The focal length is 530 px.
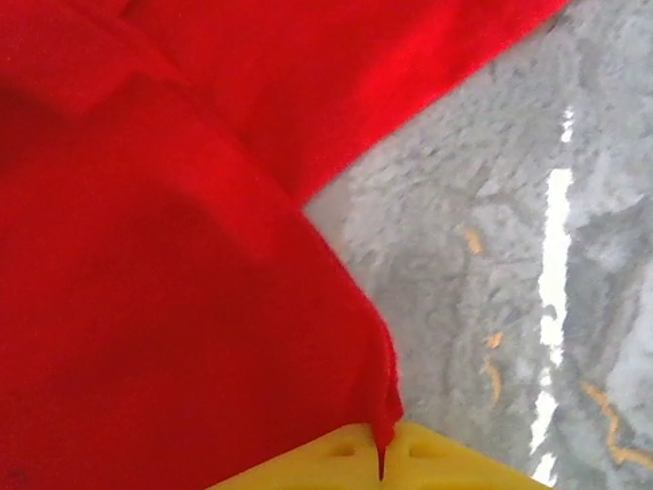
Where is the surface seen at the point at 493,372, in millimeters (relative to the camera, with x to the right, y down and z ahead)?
(31, 23, 93)

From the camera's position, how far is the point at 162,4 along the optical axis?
109mm

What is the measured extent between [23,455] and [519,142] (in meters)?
0.110

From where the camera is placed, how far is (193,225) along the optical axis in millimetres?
100

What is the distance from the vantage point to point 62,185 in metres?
0.103

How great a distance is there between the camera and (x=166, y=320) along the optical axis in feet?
0.330

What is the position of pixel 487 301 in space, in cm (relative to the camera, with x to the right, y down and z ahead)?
(3.0, 1.1, 9.5)

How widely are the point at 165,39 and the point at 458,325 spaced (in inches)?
3.14

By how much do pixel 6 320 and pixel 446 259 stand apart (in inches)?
3.28

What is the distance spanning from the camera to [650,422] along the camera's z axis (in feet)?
0.293

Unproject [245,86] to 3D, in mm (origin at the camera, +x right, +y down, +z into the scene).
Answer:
(-16, -31, 105)

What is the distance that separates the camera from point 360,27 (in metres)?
0.102

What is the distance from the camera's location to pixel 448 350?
0.095 metres

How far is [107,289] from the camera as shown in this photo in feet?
0.336

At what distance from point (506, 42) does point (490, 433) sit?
0.074 metres

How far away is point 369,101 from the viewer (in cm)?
10.0

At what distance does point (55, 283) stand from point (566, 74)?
0.106m

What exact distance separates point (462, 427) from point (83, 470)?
0.229ft
